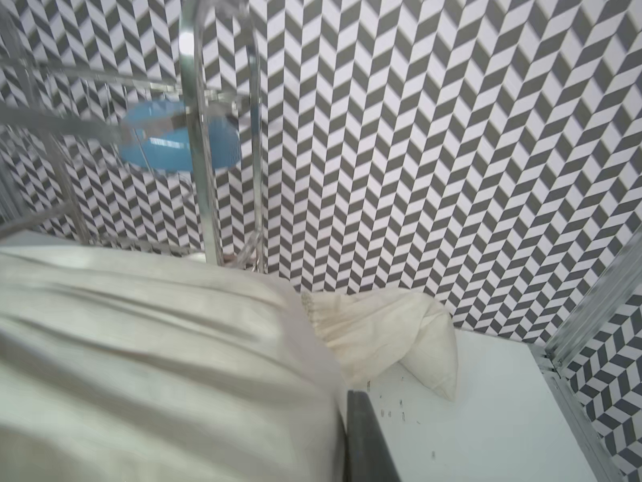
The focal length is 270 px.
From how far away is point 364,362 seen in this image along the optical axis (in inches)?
15.69

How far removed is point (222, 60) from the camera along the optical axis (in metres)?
0.405

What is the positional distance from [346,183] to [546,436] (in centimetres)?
47.4

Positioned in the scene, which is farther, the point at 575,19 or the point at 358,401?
the point at 575,19

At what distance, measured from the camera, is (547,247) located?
0.460m

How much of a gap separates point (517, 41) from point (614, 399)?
1.678 ft

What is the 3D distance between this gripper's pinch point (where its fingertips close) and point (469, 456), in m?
0.389

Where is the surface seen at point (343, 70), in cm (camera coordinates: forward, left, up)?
(38.9, -3.2, 22.4)

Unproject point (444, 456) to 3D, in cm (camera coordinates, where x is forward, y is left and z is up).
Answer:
(34.8, -16.2, -26.4)

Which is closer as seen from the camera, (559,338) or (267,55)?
(267,55)

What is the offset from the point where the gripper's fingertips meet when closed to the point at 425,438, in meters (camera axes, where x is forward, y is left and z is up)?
(0.270, -0.139, -0.198)

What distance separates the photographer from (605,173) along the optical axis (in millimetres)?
396

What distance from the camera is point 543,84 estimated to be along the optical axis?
361 mm

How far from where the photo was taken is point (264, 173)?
47.8 cm

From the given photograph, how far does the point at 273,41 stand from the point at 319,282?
39.6 cm

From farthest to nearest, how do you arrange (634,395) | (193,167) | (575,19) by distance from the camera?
(634,395), (575,19), (193,167)

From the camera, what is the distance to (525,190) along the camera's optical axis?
16.77 inches

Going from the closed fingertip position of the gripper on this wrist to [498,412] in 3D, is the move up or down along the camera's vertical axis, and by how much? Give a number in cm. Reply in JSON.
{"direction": "down", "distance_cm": 19.6}

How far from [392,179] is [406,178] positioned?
0.072 ft

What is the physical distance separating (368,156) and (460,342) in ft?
1.239

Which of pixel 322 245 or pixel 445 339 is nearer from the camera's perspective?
pixel 445 339

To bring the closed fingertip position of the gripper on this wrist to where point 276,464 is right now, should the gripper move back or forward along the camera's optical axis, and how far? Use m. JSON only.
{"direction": "back", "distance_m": 0.028}

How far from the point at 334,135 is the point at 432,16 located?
0.591 feet

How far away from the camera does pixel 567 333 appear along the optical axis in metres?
0.511

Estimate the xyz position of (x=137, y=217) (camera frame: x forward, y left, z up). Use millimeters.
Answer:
(566, 391, 46)

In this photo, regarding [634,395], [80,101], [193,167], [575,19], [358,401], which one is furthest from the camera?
[80,101]

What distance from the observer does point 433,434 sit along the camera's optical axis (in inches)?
14.50
